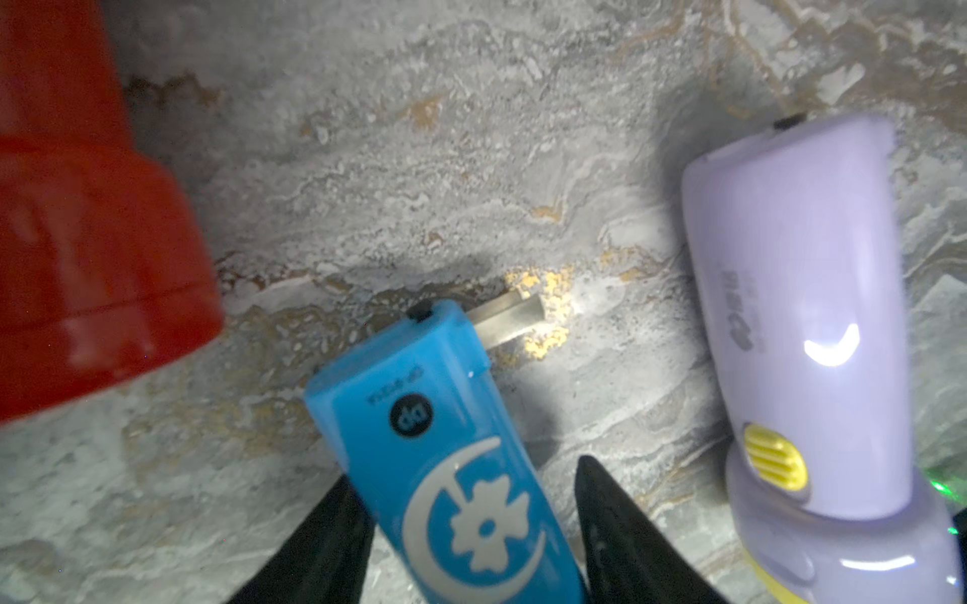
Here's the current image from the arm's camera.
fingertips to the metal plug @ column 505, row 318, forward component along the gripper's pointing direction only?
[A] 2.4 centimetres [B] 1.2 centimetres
[B]

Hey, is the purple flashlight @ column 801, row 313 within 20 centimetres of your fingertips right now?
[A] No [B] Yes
[B]

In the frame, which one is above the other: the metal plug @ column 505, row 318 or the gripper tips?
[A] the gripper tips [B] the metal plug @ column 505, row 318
[B]

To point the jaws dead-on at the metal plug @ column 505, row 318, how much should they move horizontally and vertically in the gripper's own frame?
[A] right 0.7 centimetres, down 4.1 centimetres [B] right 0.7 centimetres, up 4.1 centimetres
[B]

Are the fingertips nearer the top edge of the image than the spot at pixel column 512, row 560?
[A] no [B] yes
[B]

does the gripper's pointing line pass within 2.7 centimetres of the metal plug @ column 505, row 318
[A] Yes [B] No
[B]

